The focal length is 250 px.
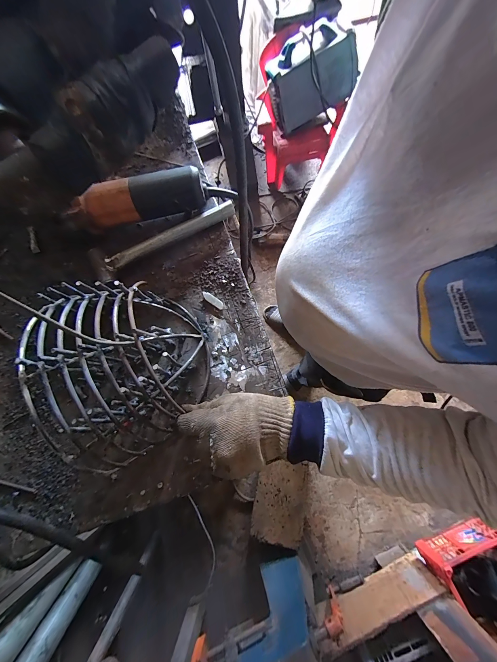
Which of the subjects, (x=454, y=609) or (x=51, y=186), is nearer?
(x=51, y=186)

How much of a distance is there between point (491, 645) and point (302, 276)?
1094mm

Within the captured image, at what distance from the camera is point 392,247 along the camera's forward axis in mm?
214

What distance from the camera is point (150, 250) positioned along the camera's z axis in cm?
40.2

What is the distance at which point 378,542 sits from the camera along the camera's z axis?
1.057 m

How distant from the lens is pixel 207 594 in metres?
0.939

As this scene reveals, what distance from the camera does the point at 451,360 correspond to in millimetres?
170

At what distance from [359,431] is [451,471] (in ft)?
0.260

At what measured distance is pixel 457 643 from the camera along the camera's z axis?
664mm

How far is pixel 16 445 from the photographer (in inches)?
13.80

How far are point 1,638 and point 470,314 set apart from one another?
1173 millimetres

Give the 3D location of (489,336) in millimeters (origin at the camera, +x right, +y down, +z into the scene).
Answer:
(143, 3, 150)

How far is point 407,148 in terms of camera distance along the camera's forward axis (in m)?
0.185

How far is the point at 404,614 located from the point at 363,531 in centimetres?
28.3

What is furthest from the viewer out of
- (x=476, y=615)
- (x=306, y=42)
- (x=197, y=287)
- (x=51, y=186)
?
(x=306, y=42)

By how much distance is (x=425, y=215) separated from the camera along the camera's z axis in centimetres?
18.5

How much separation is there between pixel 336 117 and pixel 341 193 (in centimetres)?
137.9

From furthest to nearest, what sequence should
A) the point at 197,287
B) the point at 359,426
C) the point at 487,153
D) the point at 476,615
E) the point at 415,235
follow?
the point at 476,615 > the point at 197,287 > the point at 359,426 > the point at 415,235 > the point at 487,153

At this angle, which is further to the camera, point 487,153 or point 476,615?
point 476,615

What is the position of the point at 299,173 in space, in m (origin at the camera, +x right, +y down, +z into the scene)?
(0.304, -0.945, 1.518)

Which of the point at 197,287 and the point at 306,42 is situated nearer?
the point at 197,287

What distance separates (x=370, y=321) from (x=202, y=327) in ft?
0.777

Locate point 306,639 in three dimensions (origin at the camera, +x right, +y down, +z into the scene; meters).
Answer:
(0.154, 0.823, 0.673)
